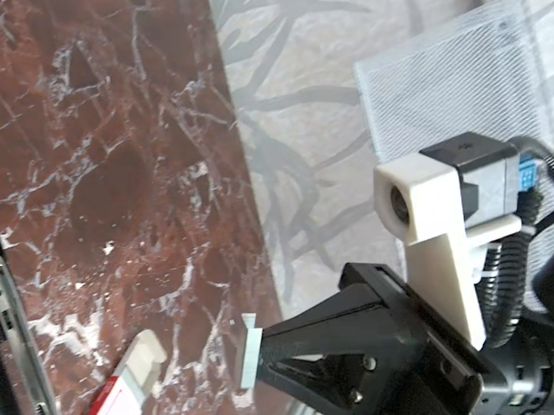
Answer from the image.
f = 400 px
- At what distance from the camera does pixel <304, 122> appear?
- The photo places pixel <304, 122> at a depth of 0.751 metres.
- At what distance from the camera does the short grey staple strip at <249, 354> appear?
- The photo places the short grey staple strip at <249, 354> at a depth of 0.205 metres.
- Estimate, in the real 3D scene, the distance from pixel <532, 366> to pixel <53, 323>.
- Pixel <532, 366> and pixel <53, 323> are 0.286 metres apart.
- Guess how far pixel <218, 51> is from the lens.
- The distance between the camera and pixel <218, 51> comes out to 0.701 metres.
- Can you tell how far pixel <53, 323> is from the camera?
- The range from the camera to pixel <53, 323> is 0.256 metres.
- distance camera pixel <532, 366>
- From the viewpoint of this photo, pixel <532, 366> is 0.243 metres away.
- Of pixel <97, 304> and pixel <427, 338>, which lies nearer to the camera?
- In the depth comparison of pixel <97, 304> and pixel <427, 338>, the closer one is pixel <427, 338>.
